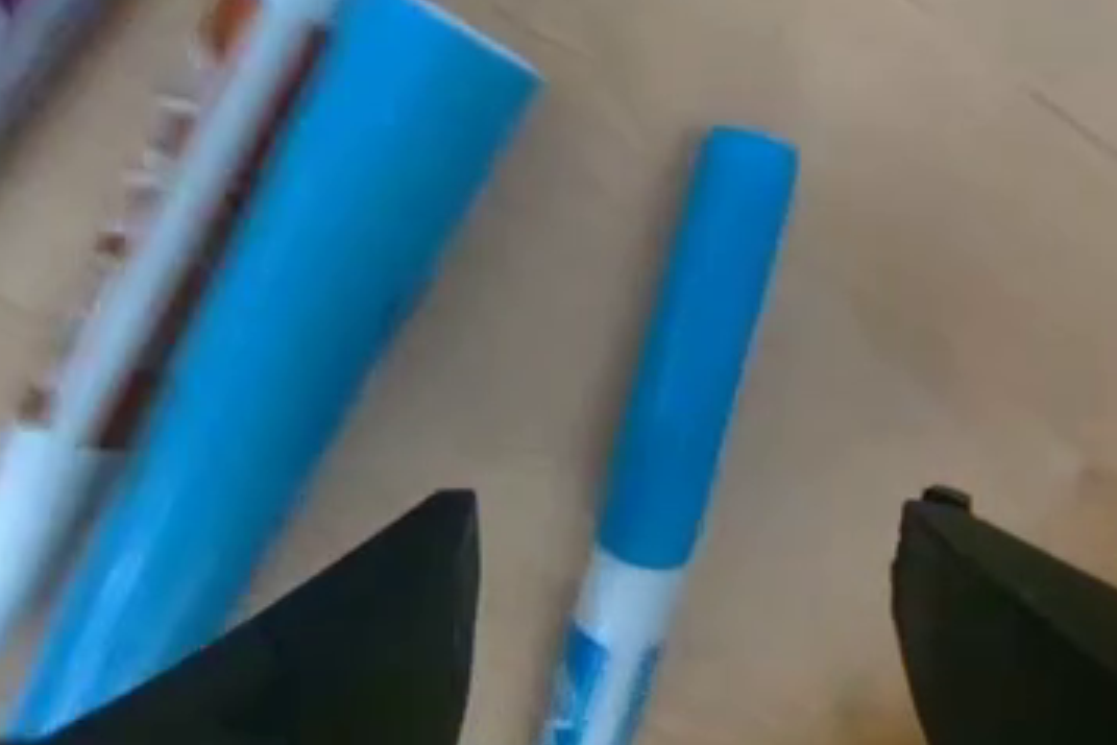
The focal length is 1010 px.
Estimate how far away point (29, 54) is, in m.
0.09
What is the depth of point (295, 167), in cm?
9.6
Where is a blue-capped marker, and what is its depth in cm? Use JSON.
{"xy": [743, 189], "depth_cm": 10.5}
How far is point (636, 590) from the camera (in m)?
0.12
